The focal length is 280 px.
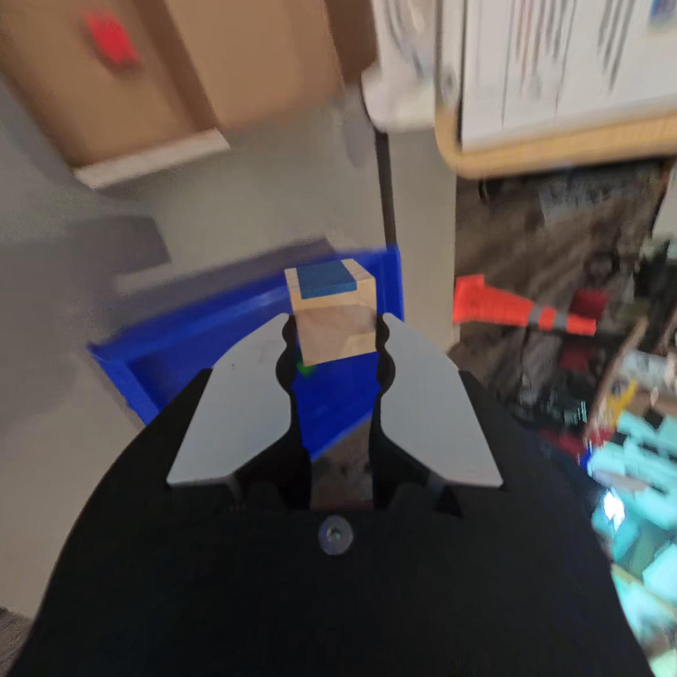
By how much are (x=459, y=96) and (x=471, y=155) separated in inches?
1.95

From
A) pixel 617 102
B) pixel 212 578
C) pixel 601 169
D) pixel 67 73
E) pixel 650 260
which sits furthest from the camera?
pixel 650 260

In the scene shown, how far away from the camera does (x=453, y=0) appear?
21.6 centimetres

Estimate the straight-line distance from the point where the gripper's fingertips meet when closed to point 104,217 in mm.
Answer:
233

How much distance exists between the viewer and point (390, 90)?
35.2 cm

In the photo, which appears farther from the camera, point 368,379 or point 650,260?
point 650,260

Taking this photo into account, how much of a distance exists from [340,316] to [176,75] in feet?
0.85

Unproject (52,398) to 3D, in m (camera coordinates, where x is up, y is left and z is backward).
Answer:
(-0.054, 0.256, -0.254)

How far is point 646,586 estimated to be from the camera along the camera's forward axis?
3.94 m

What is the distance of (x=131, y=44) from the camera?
0.701 feet

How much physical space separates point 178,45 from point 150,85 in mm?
49

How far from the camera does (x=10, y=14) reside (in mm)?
179

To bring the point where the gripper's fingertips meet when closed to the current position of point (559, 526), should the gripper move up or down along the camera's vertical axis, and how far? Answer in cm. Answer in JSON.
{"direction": "down", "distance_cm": 4.6}

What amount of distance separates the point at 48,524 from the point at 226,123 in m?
0.41

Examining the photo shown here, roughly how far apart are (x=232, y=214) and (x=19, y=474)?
31.1 centimetres

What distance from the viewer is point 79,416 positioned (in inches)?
10.67

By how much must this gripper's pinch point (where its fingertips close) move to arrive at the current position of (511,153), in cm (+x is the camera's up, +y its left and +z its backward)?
(16.3, -16.3, -12.3)

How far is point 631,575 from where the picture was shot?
3972 mm

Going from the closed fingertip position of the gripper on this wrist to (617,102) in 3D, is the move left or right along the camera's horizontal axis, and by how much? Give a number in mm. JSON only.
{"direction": "right", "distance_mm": 222}

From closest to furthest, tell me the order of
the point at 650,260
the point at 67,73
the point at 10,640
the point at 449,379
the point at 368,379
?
the point at 449,379 → the point at 67,73 → the point at 368,379 → the point at 10,640 → the point at 650,260

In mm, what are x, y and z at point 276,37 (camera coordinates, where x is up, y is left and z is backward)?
(210, 43, -198)

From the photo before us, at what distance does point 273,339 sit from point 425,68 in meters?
0.46

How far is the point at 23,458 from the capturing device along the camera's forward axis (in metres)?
0.26

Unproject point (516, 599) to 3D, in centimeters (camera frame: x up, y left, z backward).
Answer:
(-3.9, -2.6, -4.2)

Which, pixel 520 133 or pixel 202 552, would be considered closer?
pixel 202 552

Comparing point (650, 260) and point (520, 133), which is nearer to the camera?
point (520, 133)

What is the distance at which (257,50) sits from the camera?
0.20m
